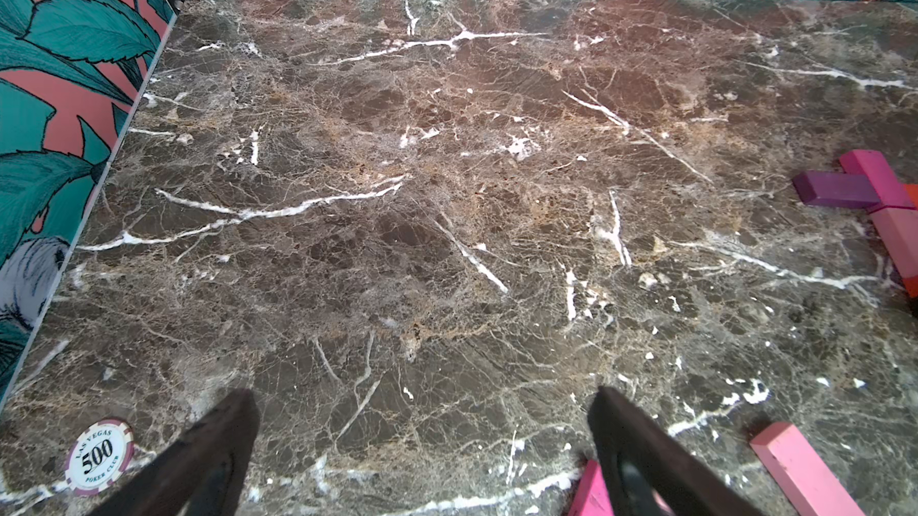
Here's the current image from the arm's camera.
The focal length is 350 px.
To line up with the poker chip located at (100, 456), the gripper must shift left.
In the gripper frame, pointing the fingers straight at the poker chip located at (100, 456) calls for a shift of 21.4cm left and 15.4cm down.
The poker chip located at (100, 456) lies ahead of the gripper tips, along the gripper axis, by 7.3cm.
